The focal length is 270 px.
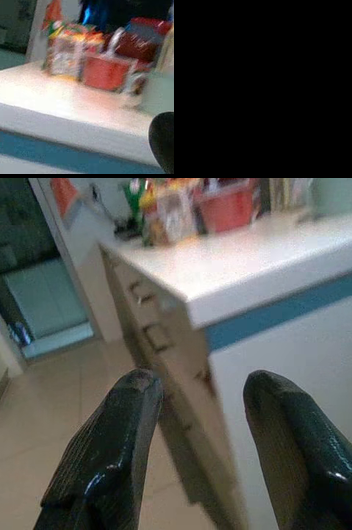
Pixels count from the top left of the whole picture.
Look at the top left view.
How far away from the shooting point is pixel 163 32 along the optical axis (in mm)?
834

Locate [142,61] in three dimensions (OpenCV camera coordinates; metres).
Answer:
(0.155, -0.071, 0.787)

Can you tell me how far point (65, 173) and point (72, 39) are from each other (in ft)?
1.57

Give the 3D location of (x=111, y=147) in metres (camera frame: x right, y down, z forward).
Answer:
(0.031, 0.077, 0.341)

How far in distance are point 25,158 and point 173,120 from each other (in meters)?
0.30

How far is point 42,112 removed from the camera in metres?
0.33

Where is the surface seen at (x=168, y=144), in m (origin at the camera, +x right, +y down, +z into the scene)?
(0.027, 0.019, 0.091)

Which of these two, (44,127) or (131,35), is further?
(131,35)

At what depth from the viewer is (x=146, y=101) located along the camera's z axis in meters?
0.52

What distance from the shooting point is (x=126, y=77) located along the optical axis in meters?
0.78

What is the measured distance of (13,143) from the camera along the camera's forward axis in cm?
35.4

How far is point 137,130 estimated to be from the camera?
0.36 m

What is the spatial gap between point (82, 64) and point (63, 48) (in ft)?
0.24

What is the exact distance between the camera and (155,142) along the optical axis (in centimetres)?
10.1

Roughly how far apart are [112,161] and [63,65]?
0.45 m

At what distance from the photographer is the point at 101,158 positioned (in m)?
0.36

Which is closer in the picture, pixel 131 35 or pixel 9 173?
pixel 9 173

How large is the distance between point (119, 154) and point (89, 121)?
0.189 ft

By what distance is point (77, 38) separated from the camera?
77.9 cm

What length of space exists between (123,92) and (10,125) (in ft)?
1.64
